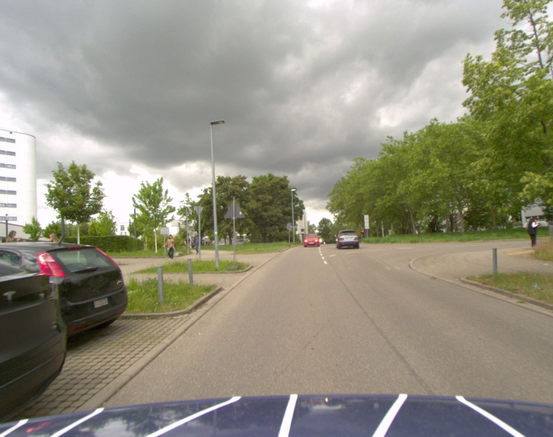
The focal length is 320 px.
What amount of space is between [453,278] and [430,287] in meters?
1.60

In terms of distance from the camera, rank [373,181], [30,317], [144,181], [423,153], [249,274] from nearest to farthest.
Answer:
1. [30,317]
2. [249,274]
3. [144,181]
4. [423,153]
5. [373,181]

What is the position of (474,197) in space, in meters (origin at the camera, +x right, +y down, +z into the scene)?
(4.66, -0.49, 7.33)

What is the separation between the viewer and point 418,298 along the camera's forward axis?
7790 mm

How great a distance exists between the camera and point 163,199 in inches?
1034

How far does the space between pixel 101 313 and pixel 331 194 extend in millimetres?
62037

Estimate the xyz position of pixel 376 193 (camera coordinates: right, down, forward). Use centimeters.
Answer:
(1508, -377, 4773)

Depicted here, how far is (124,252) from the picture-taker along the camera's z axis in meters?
27.6

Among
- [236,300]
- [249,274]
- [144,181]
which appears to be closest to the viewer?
[236,300]

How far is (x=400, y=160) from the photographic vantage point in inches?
1618

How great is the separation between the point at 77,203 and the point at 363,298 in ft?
48.4

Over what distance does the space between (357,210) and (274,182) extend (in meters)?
14.6

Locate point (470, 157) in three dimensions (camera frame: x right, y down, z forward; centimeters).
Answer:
(1948, -612, 3157)

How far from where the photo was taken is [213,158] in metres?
13.2

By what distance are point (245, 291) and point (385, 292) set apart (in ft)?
12.9

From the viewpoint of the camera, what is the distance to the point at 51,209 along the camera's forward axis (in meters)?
16.7

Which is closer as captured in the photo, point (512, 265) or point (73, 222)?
point (512, 265)

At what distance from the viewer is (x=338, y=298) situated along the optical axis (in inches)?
327

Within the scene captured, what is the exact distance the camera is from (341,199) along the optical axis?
60483 mm

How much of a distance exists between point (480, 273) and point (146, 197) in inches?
916

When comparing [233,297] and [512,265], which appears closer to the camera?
[233,297]

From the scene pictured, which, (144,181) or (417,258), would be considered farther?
(144,181)

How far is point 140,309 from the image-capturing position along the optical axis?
6.46 meters
